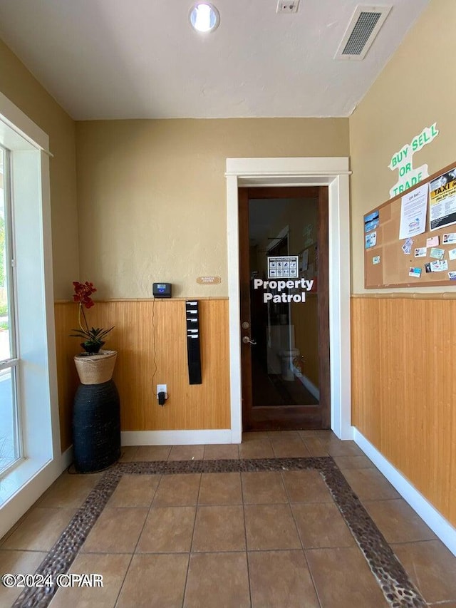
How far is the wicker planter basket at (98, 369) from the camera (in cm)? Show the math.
Opposite edges: (74, 361), (116, 361)
Actual size ≈ 30.9 cm
Size in pixels = 116 - 74 = 42 px
Focal length ≈ 270 px
Depth = focal length × actual size / size in pixels = 270 × 30.9 / 42 = 198.6 cm
